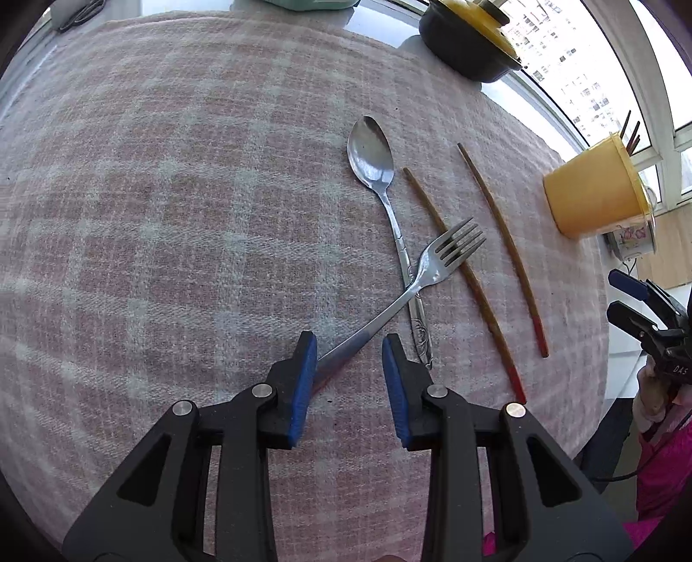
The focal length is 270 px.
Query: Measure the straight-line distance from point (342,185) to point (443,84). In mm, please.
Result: ~216 mm
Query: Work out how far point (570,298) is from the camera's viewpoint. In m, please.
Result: Close to 0.251 m.
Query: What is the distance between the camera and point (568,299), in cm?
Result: Close to 24.7 cm.
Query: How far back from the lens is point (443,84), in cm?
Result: Point (443,84) sits about 23.5 cm away.
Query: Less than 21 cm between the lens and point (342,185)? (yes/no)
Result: yes
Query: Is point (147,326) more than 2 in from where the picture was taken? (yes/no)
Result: yes
